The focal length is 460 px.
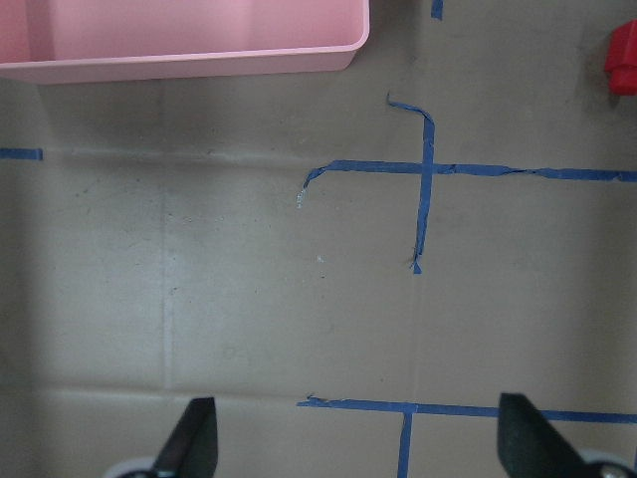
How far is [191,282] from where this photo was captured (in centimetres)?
46.0

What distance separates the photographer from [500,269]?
447 mm

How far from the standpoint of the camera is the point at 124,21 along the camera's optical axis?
0.426 metres

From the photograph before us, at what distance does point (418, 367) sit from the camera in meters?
0.463

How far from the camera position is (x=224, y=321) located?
0.464 metres

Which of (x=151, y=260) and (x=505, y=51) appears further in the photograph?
(x=151, y=260)

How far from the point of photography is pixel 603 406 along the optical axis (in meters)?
0.461

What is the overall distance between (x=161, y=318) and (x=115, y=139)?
180mm

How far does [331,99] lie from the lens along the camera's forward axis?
432mm

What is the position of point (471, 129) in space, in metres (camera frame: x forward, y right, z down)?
(0.431, 0.140, -0.101)

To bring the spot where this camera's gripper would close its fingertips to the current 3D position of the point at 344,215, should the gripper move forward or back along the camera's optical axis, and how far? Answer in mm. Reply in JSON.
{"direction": "forward", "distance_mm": 286}

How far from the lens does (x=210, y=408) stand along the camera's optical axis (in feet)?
0.459

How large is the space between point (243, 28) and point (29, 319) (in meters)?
0.360

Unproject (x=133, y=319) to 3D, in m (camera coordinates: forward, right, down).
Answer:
(0.468, -0.189, 0.081)

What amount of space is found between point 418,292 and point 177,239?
242 mm

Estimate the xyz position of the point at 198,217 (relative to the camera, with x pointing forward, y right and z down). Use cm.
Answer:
(45.1, -11.9, -2.1)

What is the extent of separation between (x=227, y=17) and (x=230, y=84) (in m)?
0.059

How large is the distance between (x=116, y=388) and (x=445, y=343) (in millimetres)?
339

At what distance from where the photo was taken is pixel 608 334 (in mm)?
451

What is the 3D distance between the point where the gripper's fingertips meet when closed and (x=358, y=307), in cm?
29.8

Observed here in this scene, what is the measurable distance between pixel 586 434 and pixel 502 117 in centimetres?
32.9

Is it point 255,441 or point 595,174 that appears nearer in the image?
point 595,174

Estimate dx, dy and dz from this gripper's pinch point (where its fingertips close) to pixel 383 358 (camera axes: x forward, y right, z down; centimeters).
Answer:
(30.3, 5.1, 6.2)

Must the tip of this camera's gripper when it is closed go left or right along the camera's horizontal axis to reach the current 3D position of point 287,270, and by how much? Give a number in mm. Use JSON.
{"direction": "left", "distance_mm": 45}

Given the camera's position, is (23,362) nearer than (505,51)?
No
